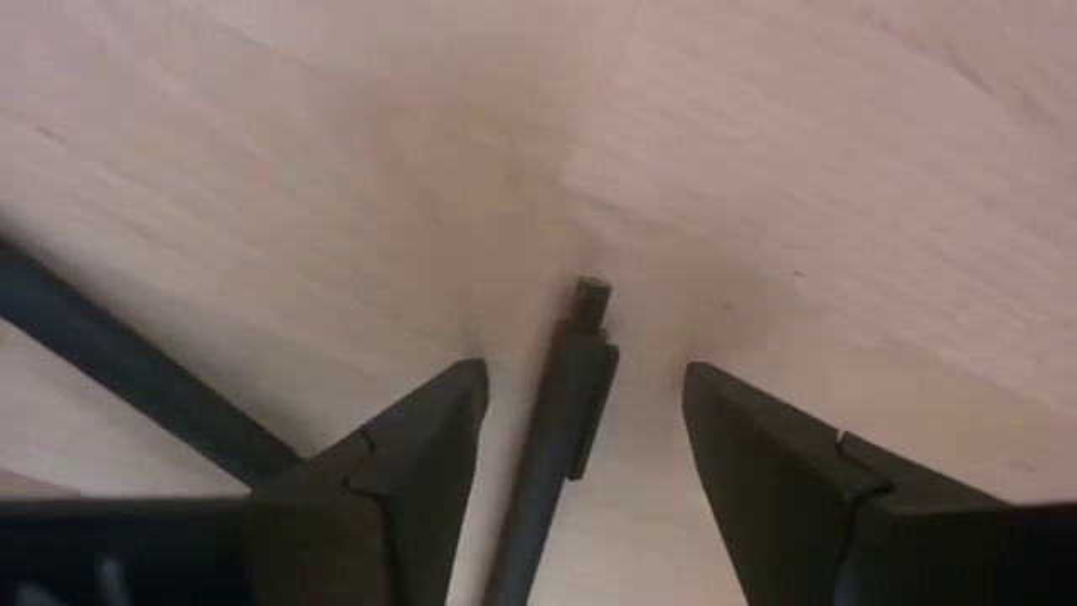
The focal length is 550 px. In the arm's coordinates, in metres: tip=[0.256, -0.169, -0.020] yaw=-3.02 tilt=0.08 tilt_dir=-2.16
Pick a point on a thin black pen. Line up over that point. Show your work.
Thin black pen: pixel (561, 413)
Where the gripper would land: (589, 392)
Error right in the picture ≈ -0.006 m
Error up in the picture ≈ 0.000 m
Picture right, in the arm's axes = (cos(yaw), sin(yaw)) = (cos(-3.02), sin(-3.02)) = (-0.993, -0.121)
Picture up, in the arm's axes = (-sin(yaw), cos(yaw)) = (0.121, -0.993)
Move = error right × picture right + error up × picture up = -0.006 × (-0.993, -0.121) + 0.000 × (0.121, -0.993) = (0.006, 0.001) m
Goal = tip + move = (0.256, -0.169) + (0.006, 0.001) = (0.262, -0.168) m
Length of the move = √(0.006² + 0.001²) = 0.006 m
Lined up already (within 0.02 m)? 0.006 < 0.02, so yes
